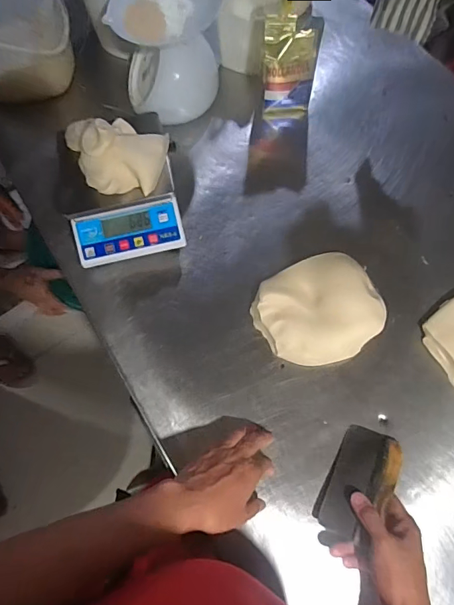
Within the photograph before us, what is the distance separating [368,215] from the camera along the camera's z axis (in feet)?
2.430

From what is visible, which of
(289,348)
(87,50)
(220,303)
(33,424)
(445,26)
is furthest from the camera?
(445,26)

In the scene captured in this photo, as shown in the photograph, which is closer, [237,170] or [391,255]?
[391,255]

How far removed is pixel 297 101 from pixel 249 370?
524 millimetres

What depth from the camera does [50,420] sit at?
1.525 meters

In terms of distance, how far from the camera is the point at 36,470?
4.807 ft

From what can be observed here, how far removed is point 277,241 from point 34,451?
4.112ft

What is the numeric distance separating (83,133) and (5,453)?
1271 mm

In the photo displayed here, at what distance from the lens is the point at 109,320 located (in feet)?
2.242

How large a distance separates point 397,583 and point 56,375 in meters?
1.348

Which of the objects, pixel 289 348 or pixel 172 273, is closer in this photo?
pixel 289 348

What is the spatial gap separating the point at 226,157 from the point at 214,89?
15.5cm

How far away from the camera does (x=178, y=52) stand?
0.757m

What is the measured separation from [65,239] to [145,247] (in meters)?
0.145

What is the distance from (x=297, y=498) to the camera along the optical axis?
581 mm

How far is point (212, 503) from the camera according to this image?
0.453 meters

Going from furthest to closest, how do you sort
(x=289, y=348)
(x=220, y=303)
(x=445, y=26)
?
(x=445, y=26) → (x=220, y=303) → (x=289, y=348)

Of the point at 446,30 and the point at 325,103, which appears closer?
the point at 325,103

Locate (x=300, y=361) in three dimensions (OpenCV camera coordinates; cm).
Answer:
(11.1, 8.9, 63.5)

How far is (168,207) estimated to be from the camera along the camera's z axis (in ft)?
2.230

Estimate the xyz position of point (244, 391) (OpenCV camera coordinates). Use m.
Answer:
(0.027, 0.136, 0.644)

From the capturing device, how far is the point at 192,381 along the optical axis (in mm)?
654

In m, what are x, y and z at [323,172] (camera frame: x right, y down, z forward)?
(0.178, -0.240, 0.774)
